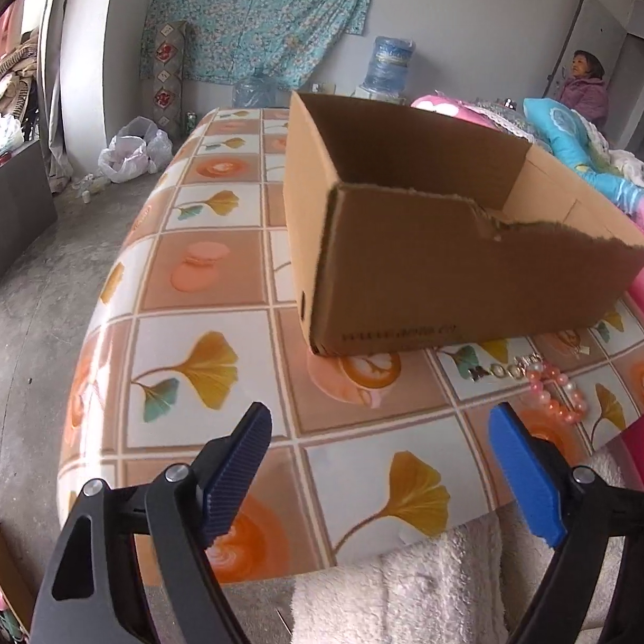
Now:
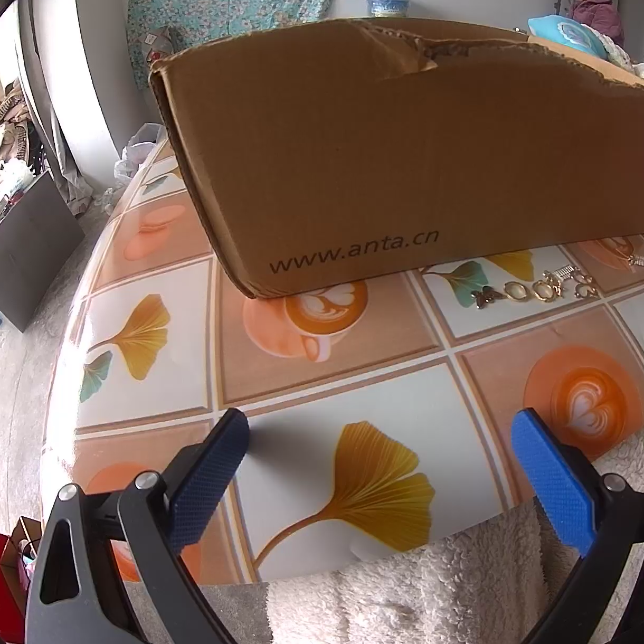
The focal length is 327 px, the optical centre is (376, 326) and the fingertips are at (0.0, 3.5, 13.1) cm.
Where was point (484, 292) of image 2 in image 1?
[477, 369]
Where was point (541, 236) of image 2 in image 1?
[519, 331]
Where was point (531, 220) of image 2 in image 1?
[514, 321]
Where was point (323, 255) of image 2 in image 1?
[381, 334]
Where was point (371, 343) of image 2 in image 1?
[407, 398]
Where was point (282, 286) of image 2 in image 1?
[342, 350]
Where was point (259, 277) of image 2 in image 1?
[331, 342]
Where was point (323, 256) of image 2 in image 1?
[380, 334]
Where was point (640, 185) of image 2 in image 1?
[594, 297]
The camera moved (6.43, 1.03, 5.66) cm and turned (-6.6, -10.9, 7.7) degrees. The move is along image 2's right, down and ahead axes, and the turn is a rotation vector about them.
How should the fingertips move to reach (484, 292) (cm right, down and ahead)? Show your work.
In image 1: (477, 369)
Lens distortion: small
With the camera's turn undone = (477, 369) rotated by (6.6, 10.9, -7.7) degrees = (552, 314)
Disparity in x = 552 − 484 = 68 px
Pixels from centre = 552 − 376 = 176 px
Depth = (focal length × move right − pixels from centre × move ahead) ÷ disparity = (327 × 6.43 − 176 × 5.66) ÷ 68 = (2102.61 − 996.16) ÷ 68 = 1106.45 ÷ 68 = 16.3 cm
Right of the camera ≈ 5.6 cm
Down from the camera ≈ -1.8 cm
From the fingertips = (right, down, depth) − fingertips = (5.6, -1.8, 16.3) − (0.0, 3.5, 13.1) = (5.6, -5.3, 3.2) cm
Between the fingers? no
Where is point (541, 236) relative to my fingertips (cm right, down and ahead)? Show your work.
In image 1: (519, 331)
Lens distortion: too large to triangulate
Depth by eye ≈ 17.0 cm
Right of the camera ≈ 9.8 cm
Down from the camera ≈ -5.3 cm
From the fingertips = (right, down, depth) − fingertips = (9.8, -5.3, 17.0) − (0.0, 3.5, 13.1) = (9.8, -8.8, 3.9) cm
Between the fingers? no
